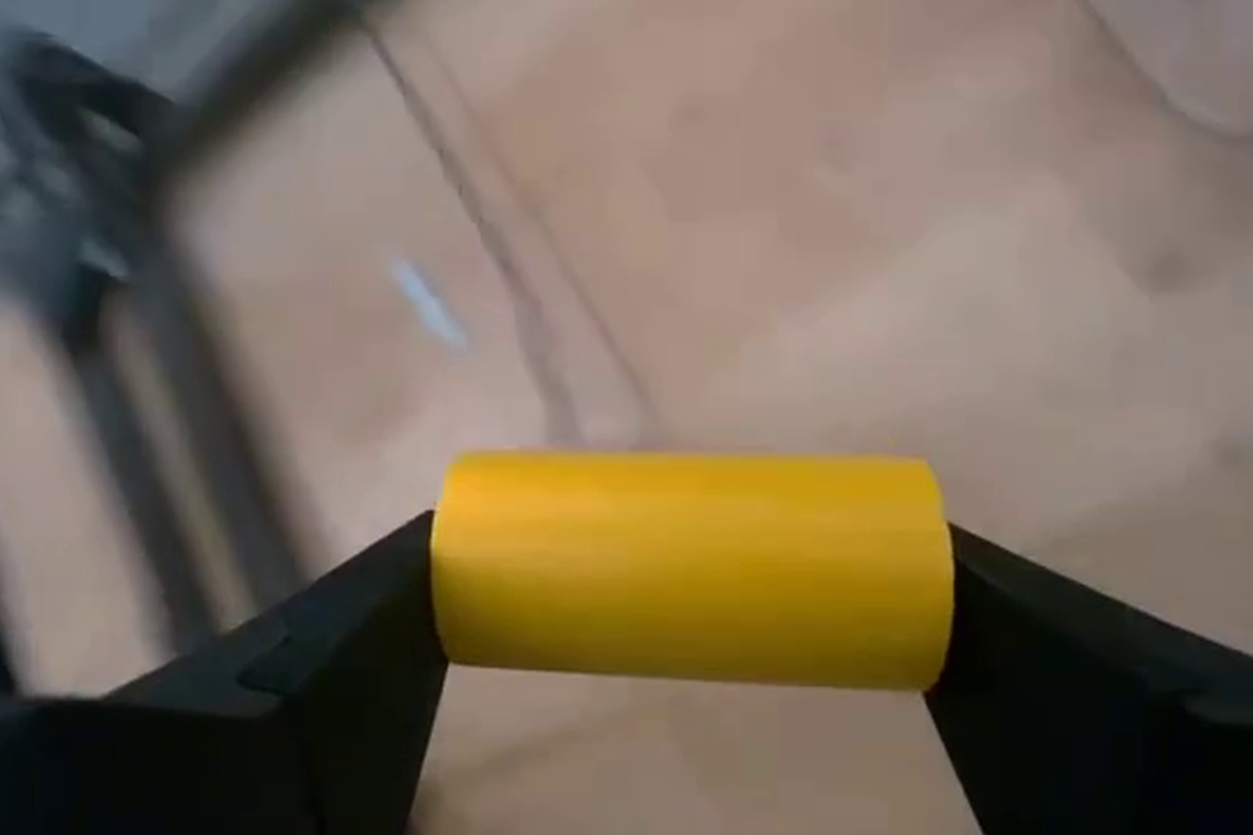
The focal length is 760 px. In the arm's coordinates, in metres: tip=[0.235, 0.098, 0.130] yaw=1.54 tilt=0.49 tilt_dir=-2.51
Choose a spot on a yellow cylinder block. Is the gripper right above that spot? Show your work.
Yellow cylinder block: at (690, 569)
Spot straight below the gripper: (666, 556)
Error right in the image ~ 0.008 m
Error up in the image ~ 0.002 m
Image right, in the arm's axes = (cos(yaw), sin(yaw)) = (cos(1.54), sin(1.54)) = (0.031, 1.000)
Image up, in the arm's axes = (-sin(yaw), cos(yaw)) = (-1.000, 0.031)
Move = error right * image right + error up * image up = 0.008 * (0.031, 1.000) + 0.002 * (-1.000, 0.031) = (-0.002, 0.008) m
Goal = tip + move = (0.235, 0.098) + (-0.002, 0.008) = (0.233, 0.106) m
Length of the move = sqrt((-0.002)**2 + 0.008**2) = 0.008 m
Lined up (within 0.02 m)? 0.008 < 0.02, so yes
